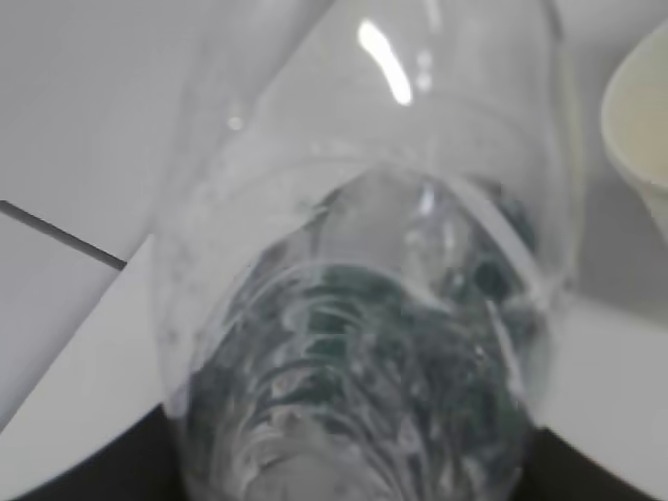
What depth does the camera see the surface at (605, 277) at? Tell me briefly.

Depth: 23.6 centimetres.

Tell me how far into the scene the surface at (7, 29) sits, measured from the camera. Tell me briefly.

The depth is 30.3 centimetres.

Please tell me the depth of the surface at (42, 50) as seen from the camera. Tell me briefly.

I'd estimate 32.0 centimetres.

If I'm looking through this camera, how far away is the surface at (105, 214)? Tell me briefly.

I'd estimate 38.7 centimetres.

